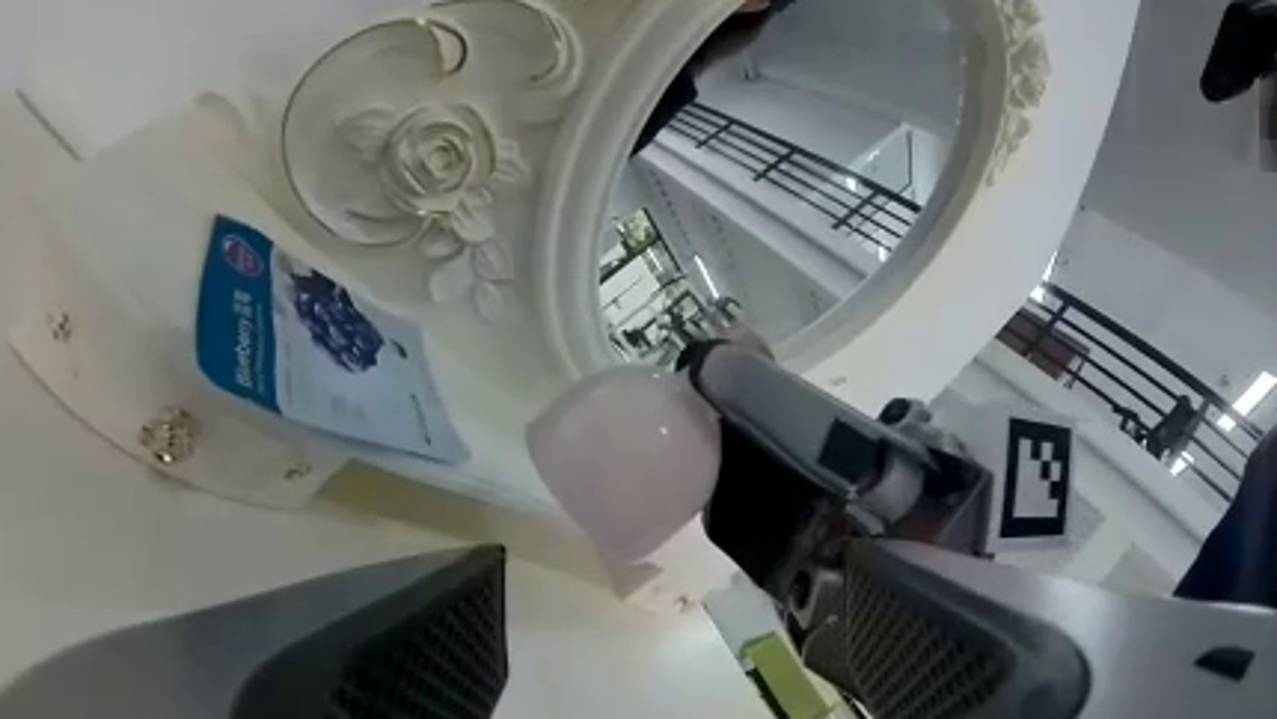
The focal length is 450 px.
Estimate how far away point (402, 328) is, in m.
0.256
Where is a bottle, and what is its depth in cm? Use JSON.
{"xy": [622, 467], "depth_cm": 15.8}
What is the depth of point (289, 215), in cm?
19.4
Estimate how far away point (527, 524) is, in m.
0.398
